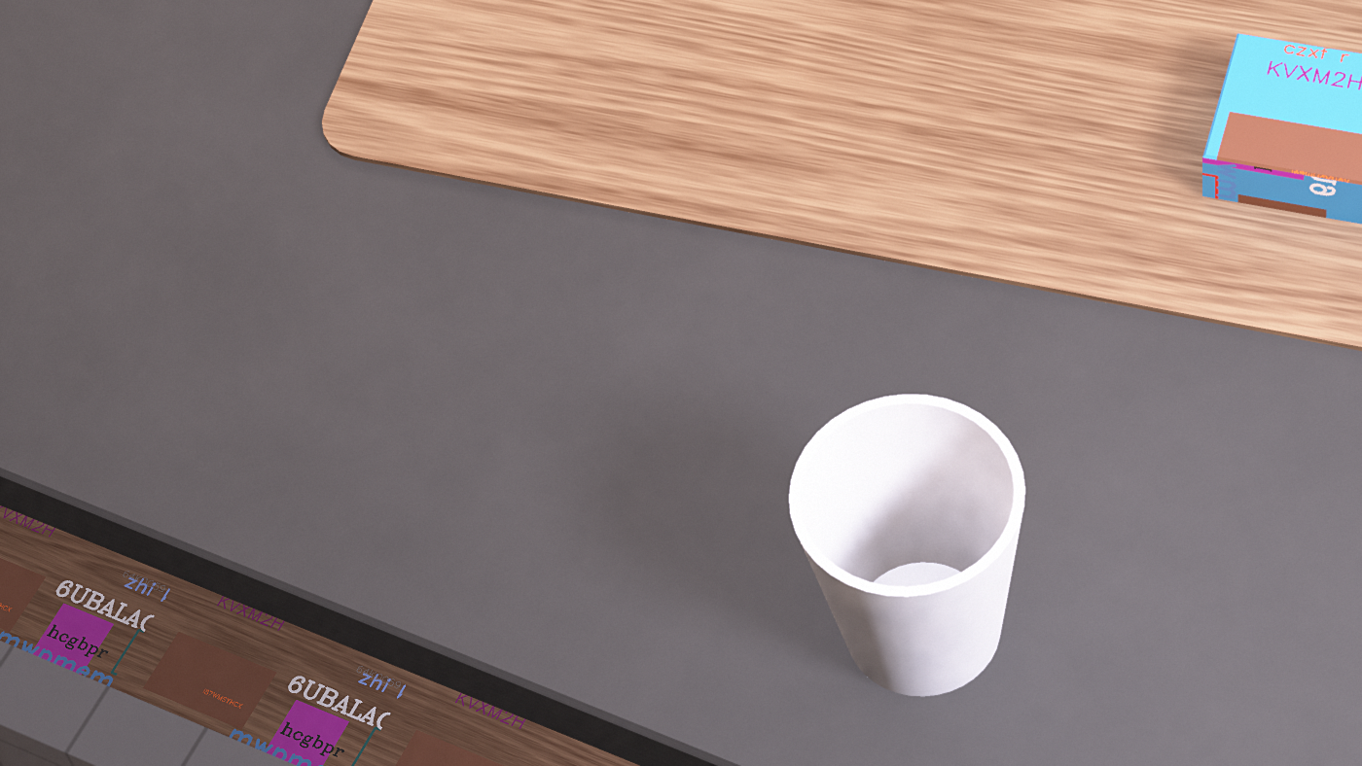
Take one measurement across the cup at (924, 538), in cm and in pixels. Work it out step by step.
True span ≈ 6.4 cm
Endpoints: (820, 585), (1024, 494)
Span in the image = √((1024 − 820)² + (585 − 494)²) = 223 px
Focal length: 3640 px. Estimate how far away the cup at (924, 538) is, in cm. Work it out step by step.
Distance = focal length × true span / span in the image = 3640 × 6.4 / 223 = 104.5 cm
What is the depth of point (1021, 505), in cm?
103.7
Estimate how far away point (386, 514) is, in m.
1.16
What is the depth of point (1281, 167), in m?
1.16
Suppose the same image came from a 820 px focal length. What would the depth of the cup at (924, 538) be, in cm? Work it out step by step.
Distance = focal length × true span / span in the image = 820 × 6.4 / 223 = 23.5 cm
